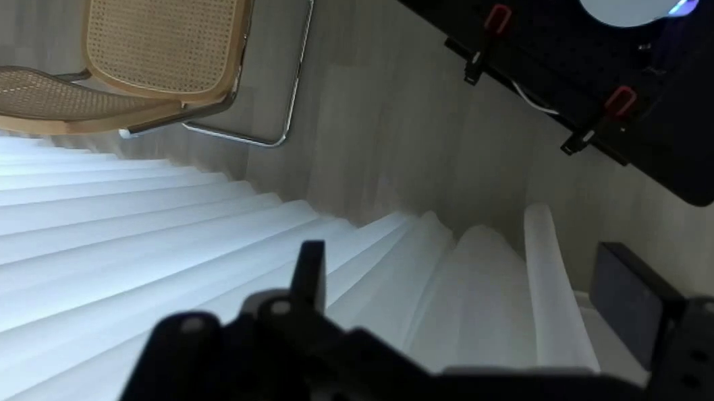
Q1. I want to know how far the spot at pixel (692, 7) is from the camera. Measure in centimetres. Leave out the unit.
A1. 67.7

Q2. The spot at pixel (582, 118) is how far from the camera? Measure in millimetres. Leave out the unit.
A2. 743

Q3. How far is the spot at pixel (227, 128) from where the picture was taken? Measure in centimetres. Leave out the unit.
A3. 174.6

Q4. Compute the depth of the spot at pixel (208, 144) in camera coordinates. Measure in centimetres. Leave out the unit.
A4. 176.6

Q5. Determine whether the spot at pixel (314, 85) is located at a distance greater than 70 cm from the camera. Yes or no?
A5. Yes.

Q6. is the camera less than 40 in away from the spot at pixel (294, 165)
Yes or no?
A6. No.

